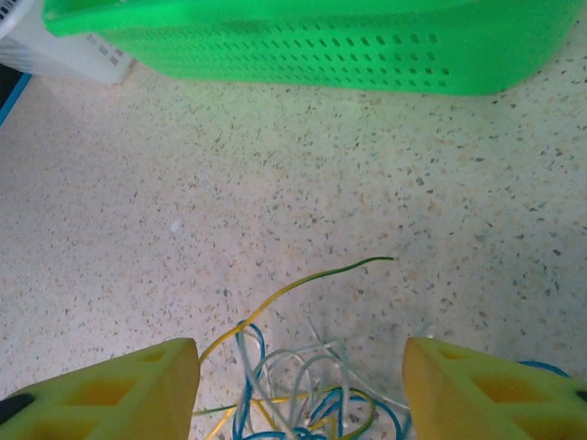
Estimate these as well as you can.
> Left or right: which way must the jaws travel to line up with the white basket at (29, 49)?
left
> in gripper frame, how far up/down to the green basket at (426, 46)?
up: 7.3 centimeters
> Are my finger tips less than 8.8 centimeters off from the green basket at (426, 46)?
no
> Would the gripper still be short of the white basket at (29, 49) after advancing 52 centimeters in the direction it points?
no
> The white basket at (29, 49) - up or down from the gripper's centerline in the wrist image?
up
